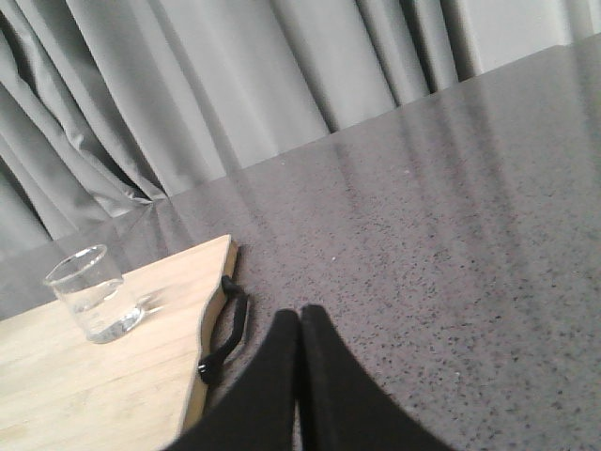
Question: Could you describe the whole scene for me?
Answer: A dark, speckled surface fills most of the view, with pale grey curtains hanging behind it. On the left is a light wooden board with a black handle on its side and an clear glass standing on top. A dark, blurry part of the gripper pokes up from the bottom of the view.

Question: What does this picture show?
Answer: It shows a clear glass on a light wooden board with a black handle, sitting on a dark speckled surface in front of grey curtains.

Question: How much do the fingers need to go left or right to get in line with the black handle near (241, 317)? Use millimeters. Return JSON. Count right as positive.
Answer: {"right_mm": -41}

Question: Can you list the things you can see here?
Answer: A clear glass, a light wooden board with a black handle, a speckled countertop, grey curtains and a dark, blurry gripper part.

